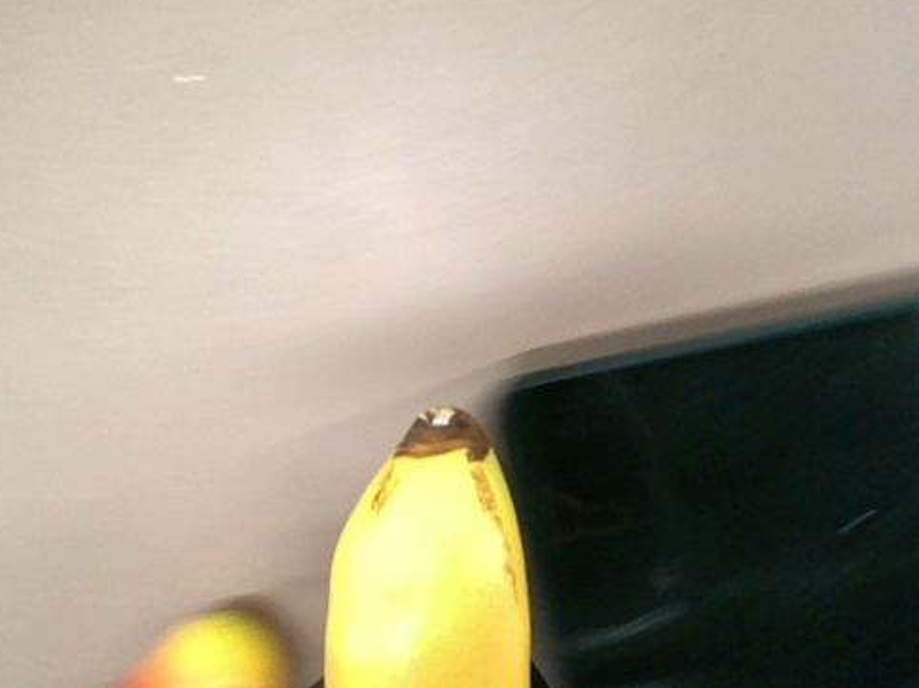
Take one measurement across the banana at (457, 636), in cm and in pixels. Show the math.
Real size ≈ 3.6 cm
Edges: (326, 636), (529, 636)
Apparent size = 529 - 326 = 203 px
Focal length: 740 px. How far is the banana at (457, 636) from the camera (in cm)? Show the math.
Depth = focal length × real size / apparent size = 740 × 3.6 / 203 = 13.1 cm
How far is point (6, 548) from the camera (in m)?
0.322
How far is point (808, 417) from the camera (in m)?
0.309
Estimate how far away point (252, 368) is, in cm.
30.4
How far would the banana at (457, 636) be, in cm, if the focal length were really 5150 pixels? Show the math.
Depth = focal length × real size / apparent size = 5150 × 3.6 / 203 = 91.3 cm
